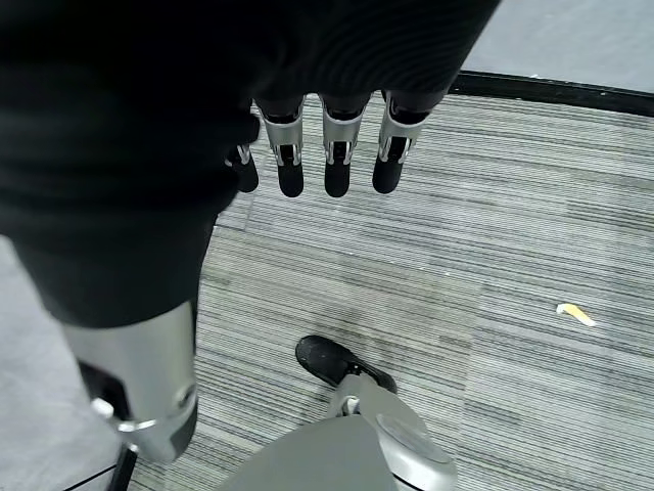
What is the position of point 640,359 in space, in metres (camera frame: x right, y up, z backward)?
(0.524, -0.155, -0.503)

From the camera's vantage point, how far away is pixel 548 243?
568mm

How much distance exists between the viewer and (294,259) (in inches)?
25.74

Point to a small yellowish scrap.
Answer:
(575, 315)

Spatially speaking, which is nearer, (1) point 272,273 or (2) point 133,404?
(2) point 133,404

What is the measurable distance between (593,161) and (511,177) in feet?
0.467

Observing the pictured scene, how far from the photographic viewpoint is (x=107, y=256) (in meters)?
0.068

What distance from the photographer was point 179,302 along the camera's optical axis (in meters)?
0.089

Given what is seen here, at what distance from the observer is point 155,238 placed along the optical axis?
0.231ft

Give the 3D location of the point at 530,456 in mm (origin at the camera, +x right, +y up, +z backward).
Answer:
(344, -304, -500)

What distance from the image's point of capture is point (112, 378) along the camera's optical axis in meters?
0.096

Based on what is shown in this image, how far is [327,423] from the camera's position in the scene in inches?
8.00

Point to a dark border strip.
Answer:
[552, 91]

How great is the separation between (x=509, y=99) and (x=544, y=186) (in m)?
0.194

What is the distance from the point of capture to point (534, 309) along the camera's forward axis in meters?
0.548

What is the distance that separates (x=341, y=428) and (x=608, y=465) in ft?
1.826

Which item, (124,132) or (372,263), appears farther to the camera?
(372,263)

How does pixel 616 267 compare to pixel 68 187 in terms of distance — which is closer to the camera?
pixel 68 187

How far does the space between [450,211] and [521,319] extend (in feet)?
0.739
